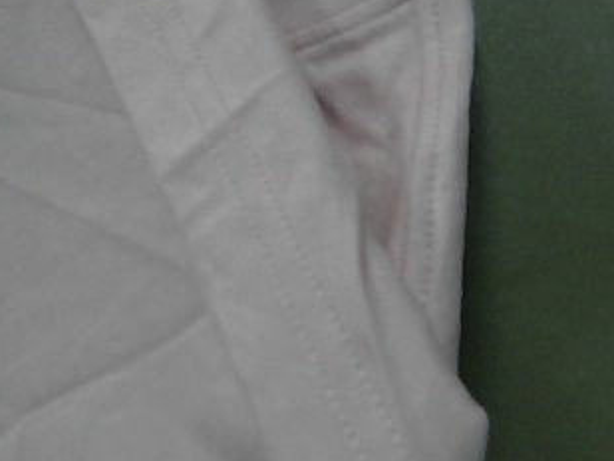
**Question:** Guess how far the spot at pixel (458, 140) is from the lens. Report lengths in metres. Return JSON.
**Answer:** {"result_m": 0.203}

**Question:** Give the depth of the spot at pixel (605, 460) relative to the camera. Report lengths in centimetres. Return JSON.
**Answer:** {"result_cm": 20.9}

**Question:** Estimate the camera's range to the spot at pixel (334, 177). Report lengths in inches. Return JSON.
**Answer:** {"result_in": 7.5}

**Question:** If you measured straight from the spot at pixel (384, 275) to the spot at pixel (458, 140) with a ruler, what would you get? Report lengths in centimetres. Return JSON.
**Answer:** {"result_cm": 3.9}

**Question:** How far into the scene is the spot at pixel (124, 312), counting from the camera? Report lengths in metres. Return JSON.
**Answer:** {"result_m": 0.216}

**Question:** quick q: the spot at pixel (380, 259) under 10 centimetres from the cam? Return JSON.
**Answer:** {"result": false}

